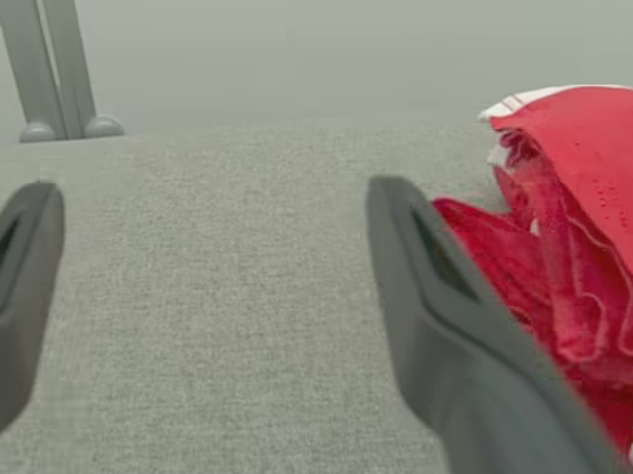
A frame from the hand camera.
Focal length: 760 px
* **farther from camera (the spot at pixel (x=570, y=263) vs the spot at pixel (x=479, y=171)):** spot at pixel (x=479, y=171)
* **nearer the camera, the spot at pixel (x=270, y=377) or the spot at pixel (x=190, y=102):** spot at pixel (x=270, y=377)
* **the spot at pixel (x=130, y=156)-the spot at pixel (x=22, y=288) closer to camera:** spot at pixel (x=22, y=288)
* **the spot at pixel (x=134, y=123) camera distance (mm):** 751
